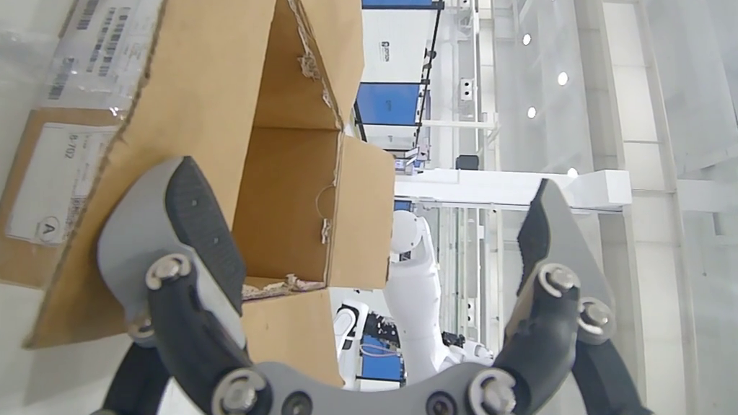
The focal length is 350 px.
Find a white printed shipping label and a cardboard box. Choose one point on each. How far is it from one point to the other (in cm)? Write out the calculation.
White printed shipping label: pixel (56, 185), depth ≈ 21.3 cm
Cardboard box: pixel (278, 182), depth ≈ 52.6 cm
Gap across the image ≈ 6.3 cm
Depth gap = 52.6 − 21.3 = 31.3 cm
Straight-line distance = √(gap across the image² + depth gap²) = √(6.3² + 31.3²) = 31.9 cm
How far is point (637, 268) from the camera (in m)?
4.305
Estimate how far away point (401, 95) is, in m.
4.360
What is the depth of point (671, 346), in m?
4.087
